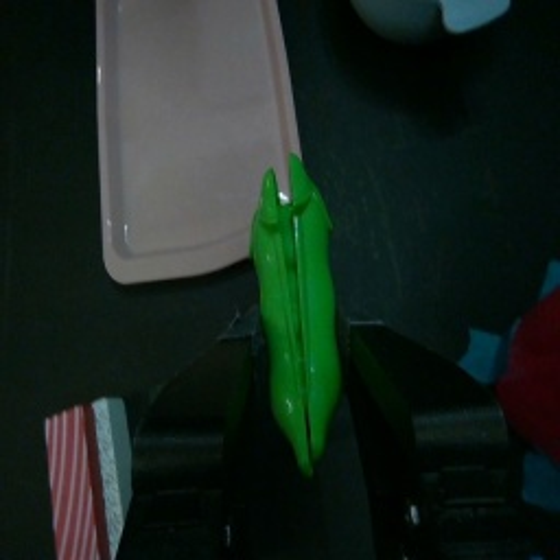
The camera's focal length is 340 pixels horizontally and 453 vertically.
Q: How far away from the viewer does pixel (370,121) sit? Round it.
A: 25 cm
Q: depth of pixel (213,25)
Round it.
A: 26 cm
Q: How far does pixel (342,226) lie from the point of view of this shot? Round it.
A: 23 cm
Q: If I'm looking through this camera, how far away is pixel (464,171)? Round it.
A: 23 cm
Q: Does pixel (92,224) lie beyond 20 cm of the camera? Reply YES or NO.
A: YES
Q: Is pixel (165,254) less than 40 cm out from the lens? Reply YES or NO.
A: YES
